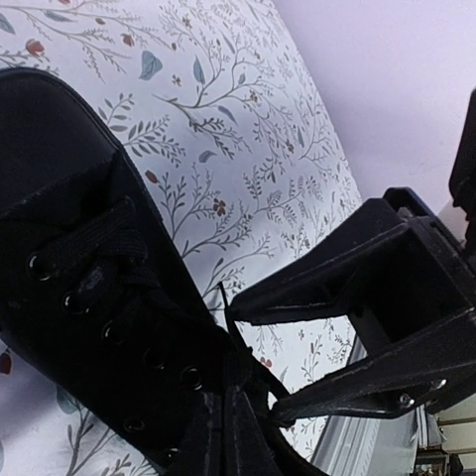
Sweeping your eyes across from the right edge, would the shoe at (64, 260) be seen after or before the midpoint?
[a] before [b] after
=> [b]
Swiping the shoe away from the gripper: right or left, from the camera's view?
[a] right [b] left
=> [b]
